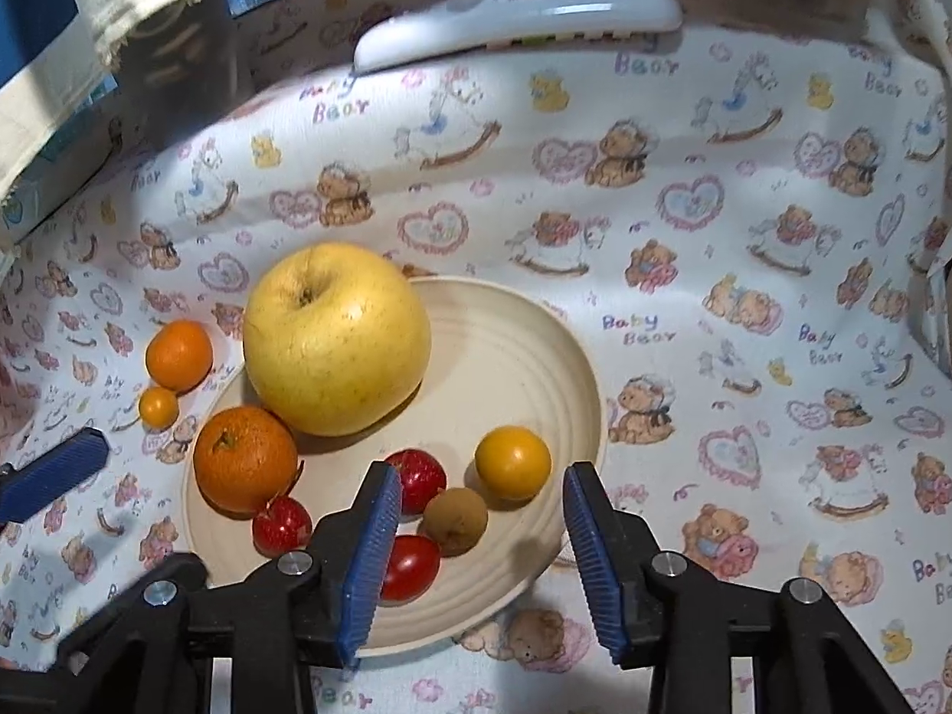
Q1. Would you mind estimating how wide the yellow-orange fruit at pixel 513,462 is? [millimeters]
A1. That'd be about 29 mm.

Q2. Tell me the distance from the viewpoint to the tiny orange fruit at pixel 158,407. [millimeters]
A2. 244 mm.

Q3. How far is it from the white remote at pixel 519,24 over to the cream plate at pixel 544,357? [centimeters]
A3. Straight line: 15.0 cm.

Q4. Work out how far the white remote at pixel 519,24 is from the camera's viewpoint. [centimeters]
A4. 15.1 cm.

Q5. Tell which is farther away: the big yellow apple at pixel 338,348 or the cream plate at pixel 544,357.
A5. The cream plate is more distant.

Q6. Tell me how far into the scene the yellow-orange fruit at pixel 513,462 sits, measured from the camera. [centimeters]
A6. Around 16.4 cm.

